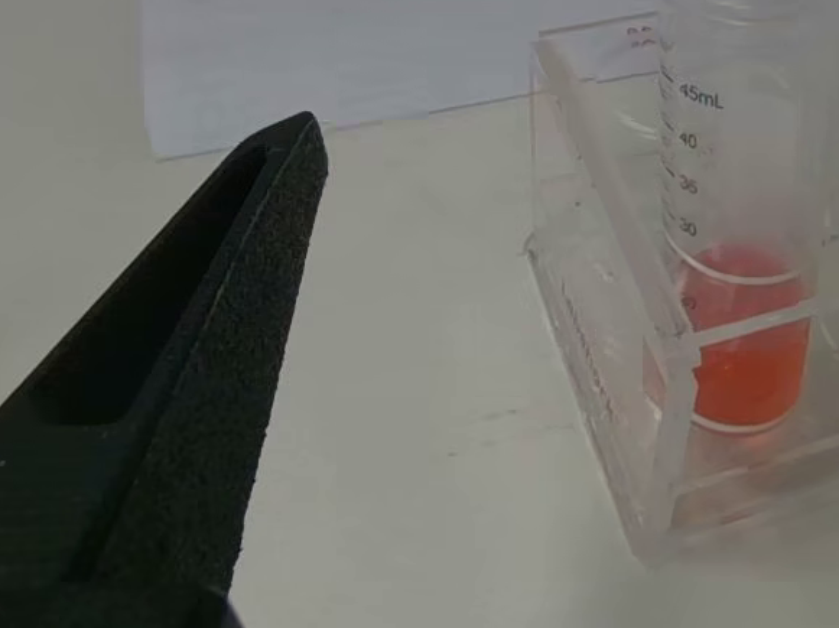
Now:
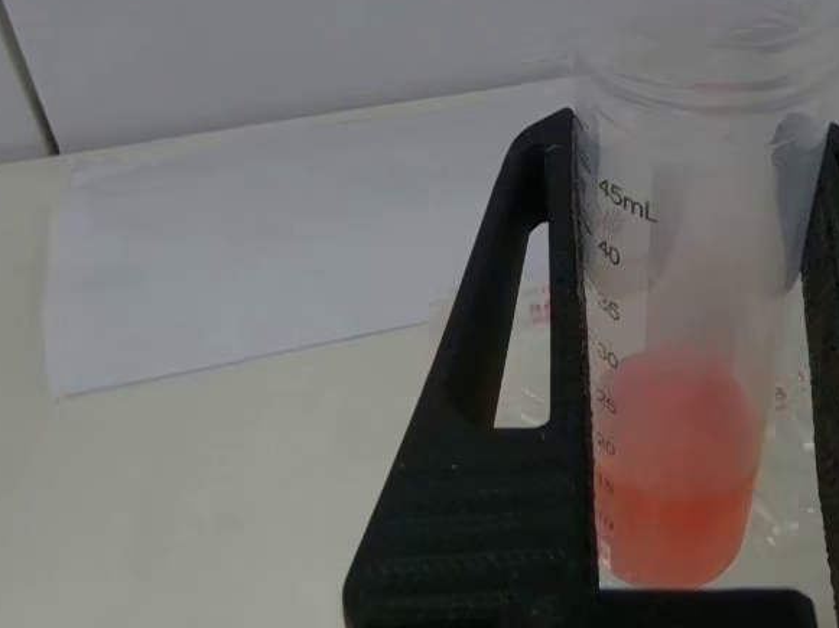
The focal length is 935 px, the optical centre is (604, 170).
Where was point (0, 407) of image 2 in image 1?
[106, 167]
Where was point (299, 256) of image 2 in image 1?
[381, 37]
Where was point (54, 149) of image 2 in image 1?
out of view
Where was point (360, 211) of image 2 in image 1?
out of view
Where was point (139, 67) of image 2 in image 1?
out of view
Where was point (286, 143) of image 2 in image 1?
out of view
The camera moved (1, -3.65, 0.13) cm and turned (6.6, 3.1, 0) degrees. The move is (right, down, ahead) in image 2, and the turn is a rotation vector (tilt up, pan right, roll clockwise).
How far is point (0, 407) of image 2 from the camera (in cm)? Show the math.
Match in image 1: (106, 167)
Lens distortion: small
Without the rotation = (106, 167) rotated by (-6.6, -3.1, 0) degrees = (36, 277)
Disparity in y = 277 - 407 = -130 px
Pixels from centre = 277 - 170 = 107 px
Depth = (focal length * move down - pixels from centre * move ahead) / disparity = (935 * (-3.65) - 107 * 0.13) / (-130) = (-3412.75 - 13.91) / (-130) = -3426.66 / (-130) = 26.4 cm
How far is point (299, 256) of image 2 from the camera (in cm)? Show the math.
Match in image 1: (381, 37)
Lens distortion: small
Without the rotation = (381, 37) rotated by (-6.6, -3.1, 0) degrees = (329, 144)
Disparity in y = 144 - 256 = -112 px
Pixels from centre = 144 - 170 = -26 px
Depth = (focal length * move down - pixels from centre * move ahead) / disparity = (935 * (-3.65) - (-26) * 0.13) / (-112) = (-3412.75 - (-3.38)) / (-112) = -3409.37 / (-112) = 30.4 cm
